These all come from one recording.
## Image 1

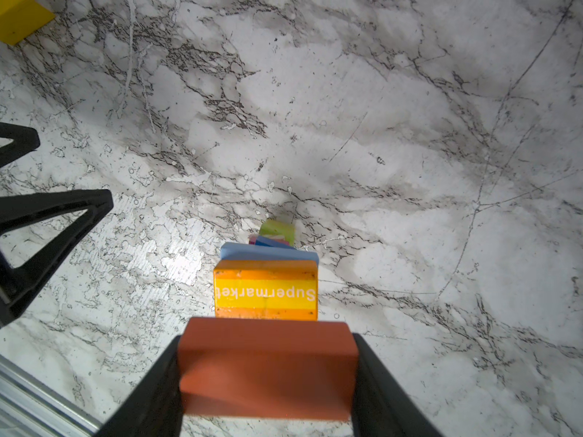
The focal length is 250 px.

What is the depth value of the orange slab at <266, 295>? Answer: Estimated at 13.4 centimeters.
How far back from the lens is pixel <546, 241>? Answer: 25.3 centimeters or so.
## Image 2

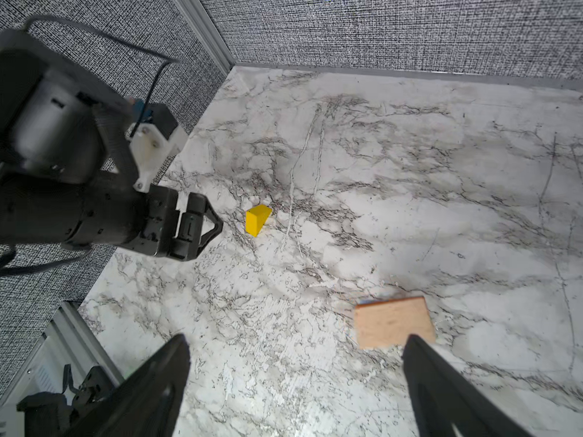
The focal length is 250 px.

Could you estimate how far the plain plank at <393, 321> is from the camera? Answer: Roughly 19.8 centimeters.
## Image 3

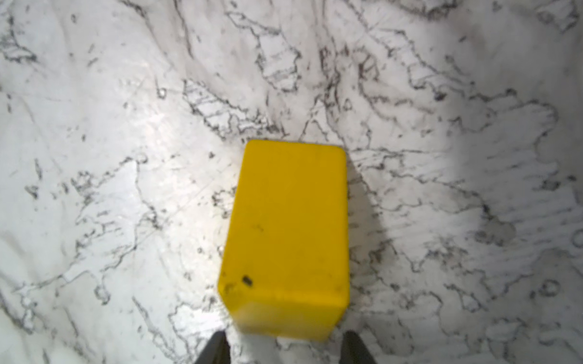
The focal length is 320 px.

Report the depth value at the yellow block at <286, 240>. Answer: The camera is 7.6 centimeters from the yellow block at <286, 240>.
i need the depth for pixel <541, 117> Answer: Looks like 8.9 centimeters.
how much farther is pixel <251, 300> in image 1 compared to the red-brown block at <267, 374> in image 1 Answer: Estimated 5.3 centimeters.
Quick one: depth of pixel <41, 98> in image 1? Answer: The camera is 23.0 centimeters from pixel <41, 98> in image 1.
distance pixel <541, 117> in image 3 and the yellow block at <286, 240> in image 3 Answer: About 7.7 centimeters, straight-line.
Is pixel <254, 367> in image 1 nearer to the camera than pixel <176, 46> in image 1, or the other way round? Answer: Pixel <254, 367> in image 1 is the nearer one.
